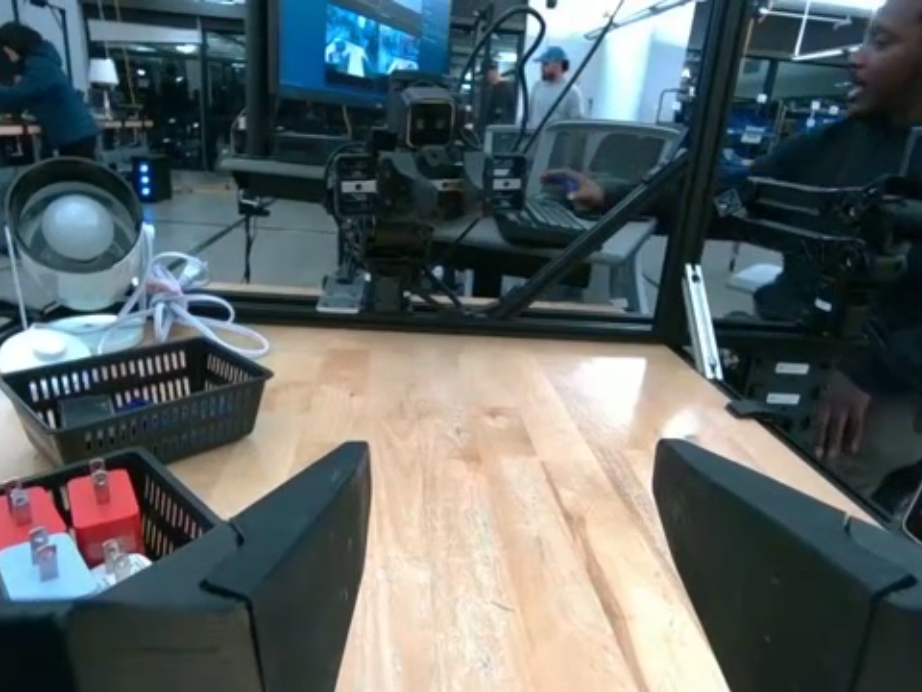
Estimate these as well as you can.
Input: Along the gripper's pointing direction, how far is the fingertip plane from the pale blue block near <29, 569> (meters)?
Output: 0.107 meters
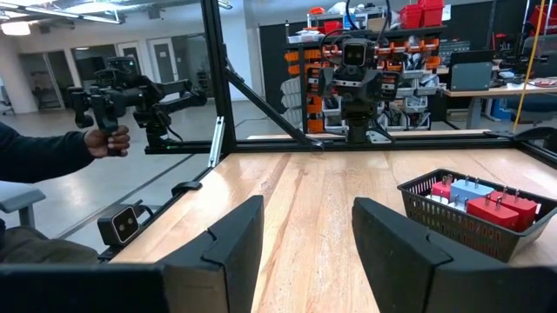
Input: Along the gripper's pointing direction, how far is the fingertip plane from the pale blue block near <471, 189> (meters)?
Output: 0.252 meters
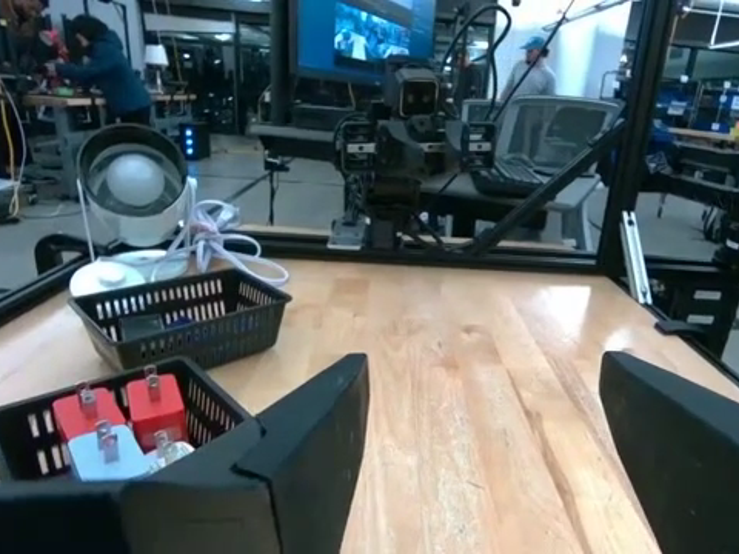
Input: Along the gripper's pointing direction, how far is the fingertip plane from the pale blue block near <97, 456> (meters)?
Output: 0.107 meters
